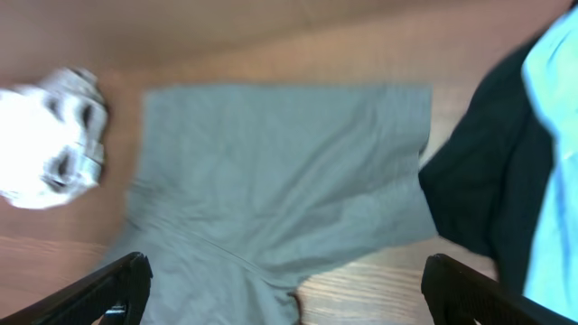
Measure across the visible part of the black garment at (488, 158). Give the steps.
True size ≈ 25.8 cm
Endpoints: (467, 248), (514, 52)
Size in the image = √((514 − 467)² + (248 − 52)²) = 202 px
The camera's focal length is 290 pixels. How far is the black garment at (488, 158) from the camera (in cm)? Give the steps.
Depth = focal length × true size ÷ size in the image = 290 × 25.8 ÷ 202 = 37.0 cm
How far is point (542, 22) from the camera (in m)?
0.375
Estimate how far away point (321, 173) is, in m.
0.450
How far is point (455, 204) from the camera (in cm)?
36.9
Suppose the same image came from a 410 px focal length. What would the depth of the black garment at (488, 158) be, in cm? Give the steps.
Depth = focal length × true size ÷ size in the image = 410 × 25.8 ÷ 202 = 52.4 cm
